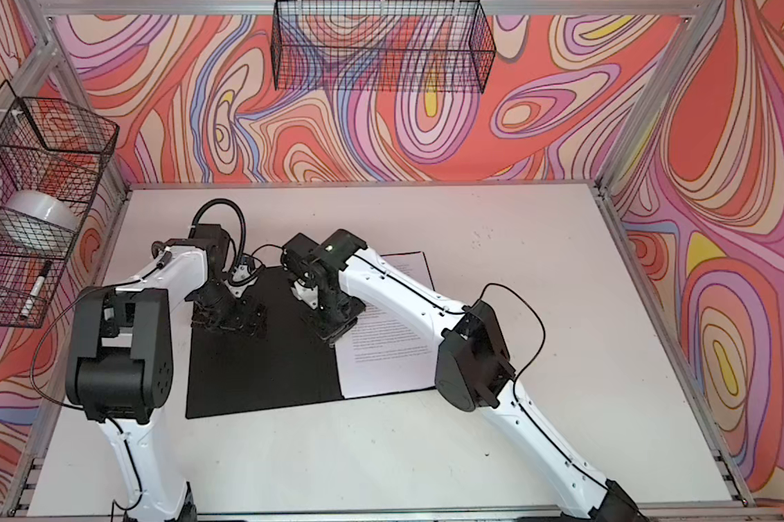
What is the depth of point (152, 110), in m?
1.12
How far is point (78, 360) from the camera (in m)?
0.52
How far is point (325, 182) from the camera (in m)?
1.28
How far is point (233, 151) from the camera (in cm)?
120.2
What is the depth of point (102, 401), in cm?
52.4
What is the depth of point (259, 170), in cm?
124.9
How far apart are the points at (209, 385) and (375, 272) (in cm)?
41.2
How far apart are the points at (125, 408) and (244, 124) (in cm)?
74.4
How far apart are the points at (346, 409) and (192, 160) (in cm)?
69.2
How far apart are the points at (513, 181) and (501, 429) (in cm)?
75.7
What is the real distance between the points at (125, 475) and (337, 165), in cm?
83.4
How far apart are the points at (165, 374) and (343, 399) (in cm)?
41.6
